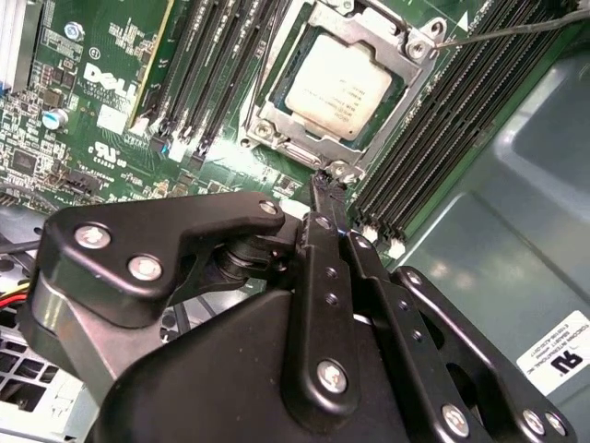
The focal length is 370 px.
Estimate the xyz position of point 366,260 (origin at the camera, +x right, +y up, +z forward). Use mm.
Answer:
(24, -14, 120)

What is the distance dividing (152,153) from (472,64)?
173mm

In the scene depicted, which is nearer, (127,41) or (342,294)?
(342,294)

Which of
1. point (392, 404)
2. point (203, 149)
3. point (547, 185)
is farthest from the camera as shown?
point (203, 149)

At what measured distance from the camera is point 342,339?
0.073 metres

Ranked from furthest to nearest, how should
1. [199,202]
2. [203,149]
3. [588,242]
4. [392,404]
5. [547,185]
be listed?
[203,149]
[547,185]
[588,242]
[199,202]
[392,404]

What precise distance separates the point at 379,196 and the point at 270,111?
0.263 feet

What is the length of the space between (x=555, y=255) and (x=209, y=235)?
0.446 ft

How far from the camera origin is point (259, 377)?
0.064m

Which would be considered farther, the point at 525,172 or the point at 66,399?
the point at 66,399

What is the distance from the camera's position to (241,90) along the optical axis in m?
0.182

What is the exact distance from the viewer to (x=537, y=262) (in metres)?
0.149

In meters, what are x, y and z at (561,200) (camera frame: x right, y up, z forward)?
(0.113, 0.008, 0.151)

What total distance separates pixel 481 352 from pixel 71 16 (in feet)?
0.690

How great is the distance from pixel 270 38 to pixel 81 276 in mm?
146

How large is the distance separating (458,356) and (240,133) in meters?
0.145

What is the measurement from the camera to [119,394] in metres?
0.052

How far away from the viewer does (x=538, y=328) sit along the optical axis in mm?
138

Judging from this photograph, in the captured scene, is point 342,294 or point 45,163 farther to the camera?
point 45,163

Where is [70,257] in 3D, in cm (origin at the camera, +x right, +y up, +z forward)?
(-3.9, -0.7, 6.3)

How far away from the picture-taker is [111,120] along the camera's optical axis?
188 mm

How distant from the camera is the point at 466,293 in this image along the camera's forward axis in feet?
0.580

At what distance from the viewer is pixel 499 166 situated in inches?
7.53
